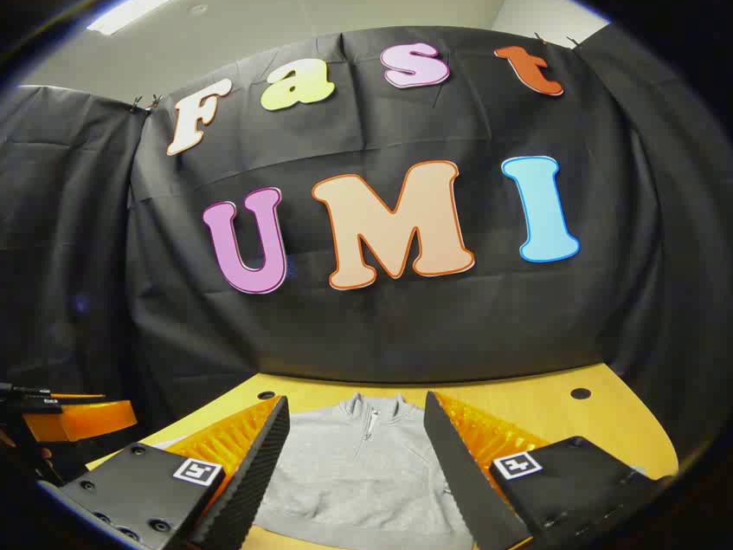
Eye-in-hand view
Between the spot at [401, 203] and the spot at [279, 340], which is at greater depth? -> spot at [279, 340]
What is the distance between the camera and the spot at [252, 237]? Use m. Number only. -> 0.725
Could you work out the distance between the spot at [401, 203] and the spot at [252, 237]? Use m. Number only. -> 0.417
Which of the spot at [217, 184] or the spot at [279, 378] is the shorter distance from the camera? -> spot at [217, 184]
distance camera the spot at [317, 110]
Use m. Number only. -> 0.667
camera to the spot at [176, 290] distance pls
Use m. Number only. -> 0.758
